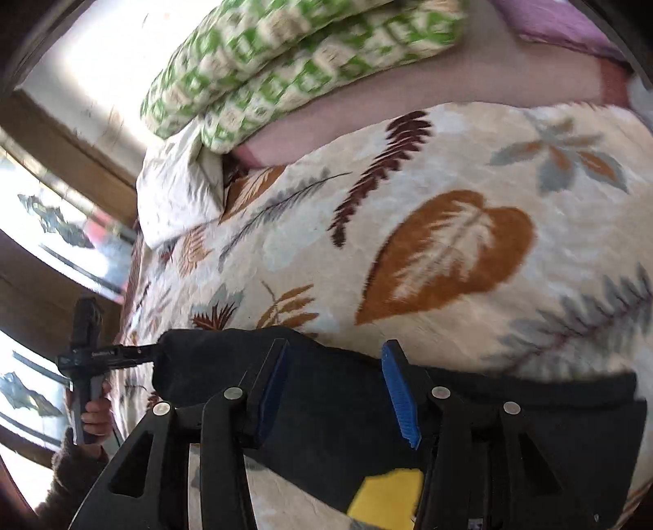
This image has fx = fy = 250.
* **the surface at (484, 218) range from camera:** 0.181 m
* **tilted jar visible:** no
